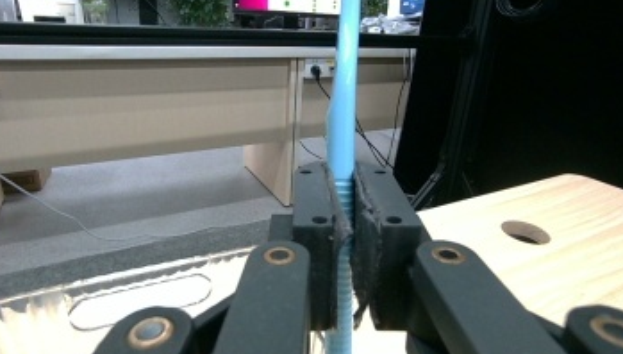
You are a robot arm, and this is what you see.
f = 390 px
range to the spot at pixel (61, 227) - 1.5 metres
the spot at pixel (520, 222) z distance from camera - 0.4 metres
Distance (the spot at pixel (597, 84), the spot at pixel (61, 227)) - 1.9 metres
front-most of the spot at pixel (597, 84), the spot at pixel (47, 222) - the spot at pixel (597, 84)
the spot at pixel (218, 54) distance from viewpoint - 1.3 metres
true distance the spot at pixel (429, 20) to the spot at pixel (520, 222) - 1.0 metres
sensor-to-spot at pixel (429, 20) distance - 1.3 metres
distance from camera to the spot at pixel (157, 63) - 1.3 metres
